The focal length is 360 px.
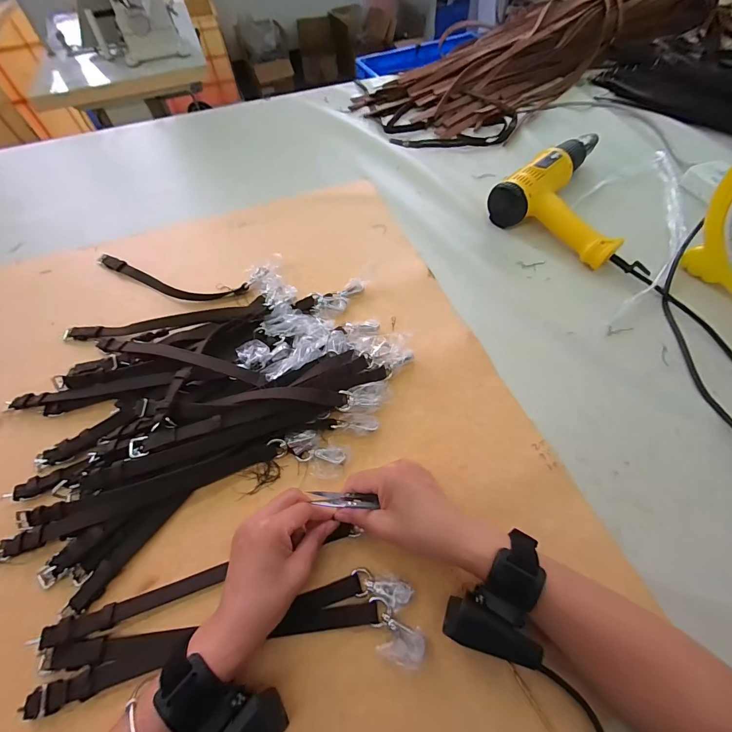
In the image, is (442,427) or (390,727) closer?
(390,727)

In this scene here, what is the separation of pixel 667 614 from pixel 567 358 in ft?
0.894

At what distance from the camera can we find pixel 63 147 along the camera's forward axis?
0.837 metres

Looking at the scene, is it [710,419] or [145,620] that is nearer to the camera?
[145,620]

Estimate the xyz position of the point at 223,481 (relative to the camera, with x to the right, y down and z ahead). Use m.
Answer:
(-0.155, 0.125, 0.395)

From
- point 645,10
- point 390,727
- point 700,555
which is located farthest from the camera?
point 645,10

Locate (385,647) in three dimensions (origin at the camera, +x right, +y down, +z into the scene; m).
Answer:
(0.016, 0.234, 0.302)

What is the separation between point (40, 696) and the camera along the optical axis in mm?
298

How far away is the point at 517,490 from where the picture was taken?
0.370m

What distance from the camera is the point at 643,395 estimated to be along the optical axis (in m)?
0.425

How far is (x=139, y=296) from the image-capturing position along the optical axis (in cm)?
55.9

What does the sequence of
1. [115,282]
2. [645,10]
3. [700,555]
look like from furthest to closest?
[645,10]
[115,282]
[700,555]

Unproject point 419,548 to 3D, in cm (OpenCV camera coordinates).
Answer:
(4.3, 14.7, 29.2)

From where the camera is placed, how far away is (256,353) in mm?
460

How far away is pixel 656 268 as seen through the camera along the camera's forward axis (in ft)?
1.677

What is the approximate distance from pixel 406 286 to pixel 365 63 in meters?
1.666

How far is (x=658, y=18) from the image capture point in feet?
2.853

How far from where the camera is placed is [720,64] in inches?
28.88

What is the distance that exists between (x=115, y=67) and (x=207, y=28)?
3.854 feet

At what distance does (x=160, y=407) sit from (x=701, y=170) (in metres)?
0.901

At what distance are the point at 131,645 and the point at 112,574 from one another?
6.5cm

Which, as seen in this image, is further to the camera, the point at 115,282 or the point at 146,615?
the point at 115,282

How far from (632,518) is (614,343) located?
0.727ft
